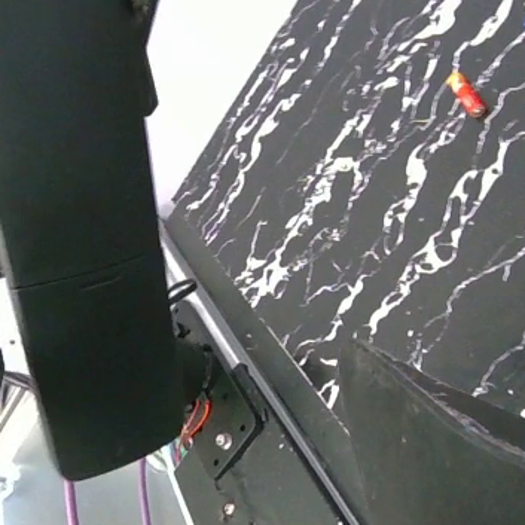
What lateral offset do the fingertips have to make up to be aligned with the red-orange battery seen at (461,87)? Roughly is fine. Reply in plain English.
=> It's 21 cm to the right.
